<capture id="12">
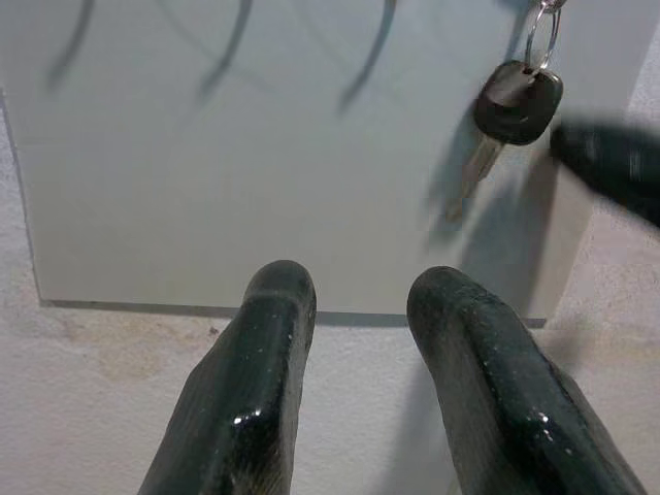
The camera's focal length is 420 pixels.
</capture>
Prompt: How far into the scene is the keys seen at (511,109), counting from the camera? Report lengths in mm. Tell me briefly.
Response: Estimated at 184mm.

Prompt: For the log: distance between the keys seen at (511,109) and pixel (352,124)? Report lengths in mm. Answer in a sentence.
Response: It comes to 71mm.

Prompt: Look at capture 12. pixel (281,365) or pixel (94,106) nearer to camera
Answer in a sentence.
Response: Pixel (281,365) is nearer.

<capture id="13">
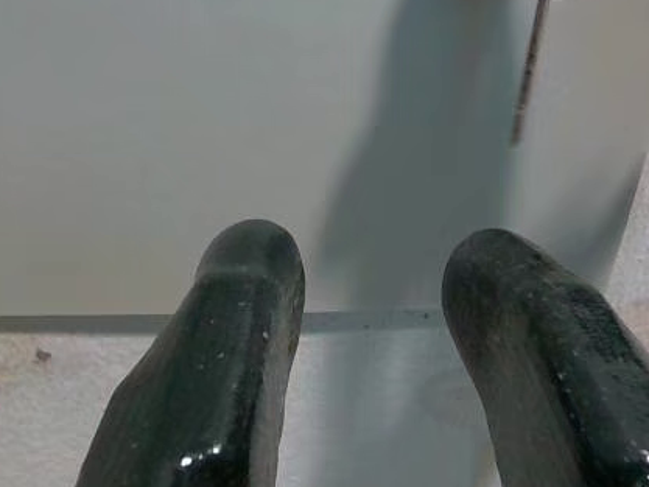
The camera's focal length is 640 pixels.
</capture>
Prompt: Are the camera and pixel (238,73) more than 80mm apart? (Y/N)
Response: Y

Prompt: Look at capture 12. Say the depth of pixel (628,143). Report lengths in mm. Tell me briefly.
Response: Around 178mm.

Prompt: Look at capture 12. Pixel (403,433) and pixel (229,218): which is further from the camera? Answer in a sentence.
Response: It's pixel (403,433).

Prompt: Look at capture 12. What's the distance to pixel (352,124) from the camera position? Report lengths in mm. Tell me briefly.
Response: Close to 184mm.

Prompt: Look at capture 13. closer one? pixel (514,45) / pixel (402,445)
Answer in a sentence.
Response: Pretty sure it's pixel (514,45).

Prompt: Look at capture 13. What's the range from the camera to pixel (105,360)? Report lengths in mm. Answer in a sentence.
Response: Its depth is about 207mm.

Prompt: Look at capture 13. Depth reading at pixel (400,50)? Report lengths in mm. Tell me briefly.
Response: Roughly 171mm from the viewpoint.

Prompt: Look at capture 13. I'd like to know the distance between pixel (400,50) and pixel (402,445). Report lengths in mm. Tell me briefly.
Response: 150mm or so.

